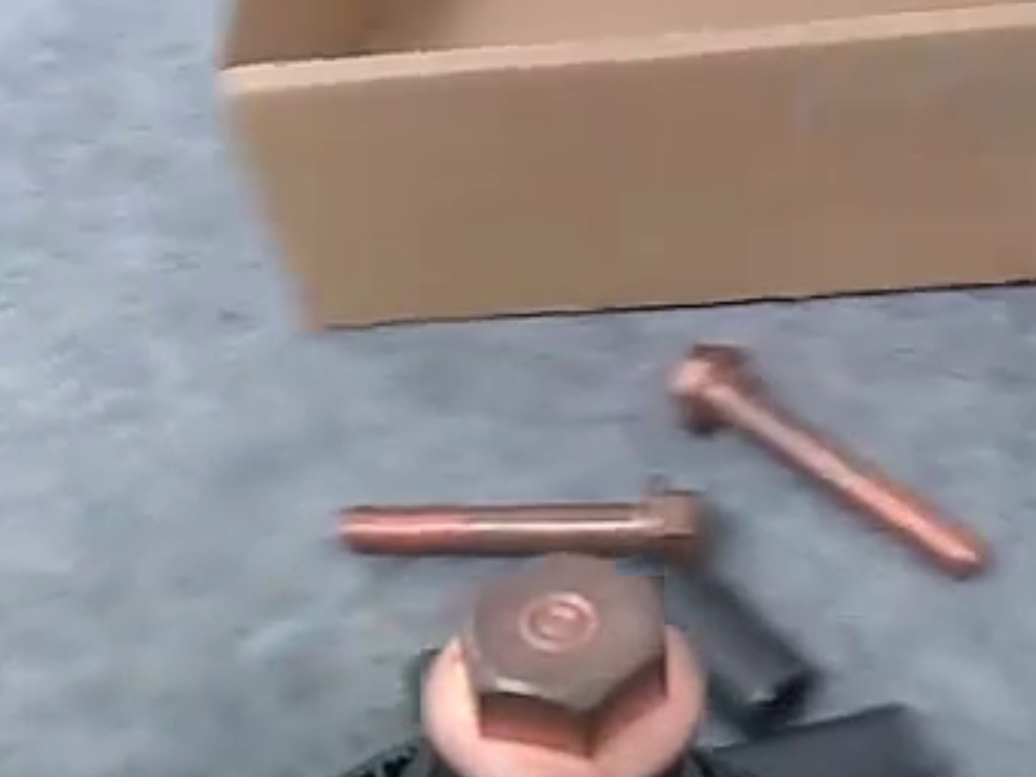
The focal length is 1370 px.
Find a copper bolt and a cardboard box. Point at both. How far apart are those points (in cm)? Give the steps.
Copper bolt: at (720, 391), depth ≈ 28.7 cm
Cardboard box: at (571, 53), depth ≈ 26.3 cm
Gap in the image plane ≈ 6.9 cm
Depth gap = 28.7 − 26.3 = 2.4 cm
Straight-line distance = √(gap in the image plane² + depth gap²) = √(6.9² + 2.4²) = 7.3 cm
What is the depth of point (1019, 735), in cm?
24.7
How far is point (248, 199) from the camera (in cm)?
36.2
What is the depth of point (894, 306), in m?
0.314
